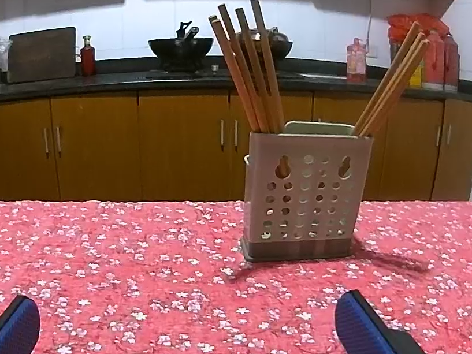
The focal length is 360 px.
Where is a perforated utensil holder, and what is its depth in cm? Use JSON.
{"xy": [305, 174], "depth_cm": 34.7}
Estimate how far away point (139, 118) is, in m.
1.437
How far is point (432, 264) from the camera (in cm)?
34.9
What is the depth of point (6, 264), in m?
0.365
